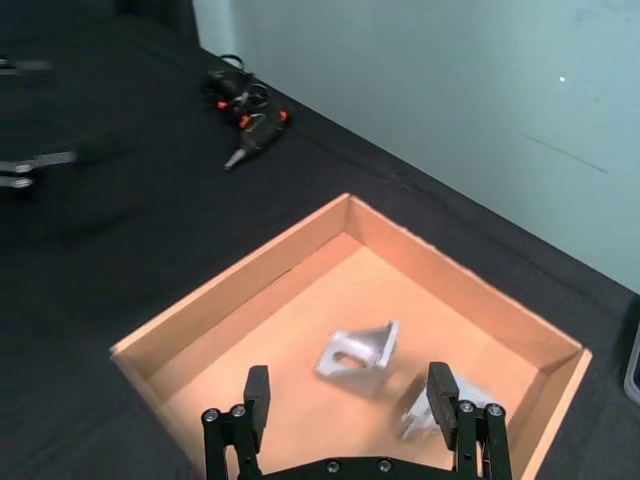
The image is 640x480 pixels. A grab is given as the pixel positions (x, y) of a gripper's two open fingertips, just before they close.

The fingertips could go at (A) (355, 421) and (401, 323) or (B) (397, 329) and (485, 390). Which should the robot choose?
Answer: A

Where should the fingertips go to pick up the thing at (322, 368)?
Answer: [[358, 423], [378, 310]]

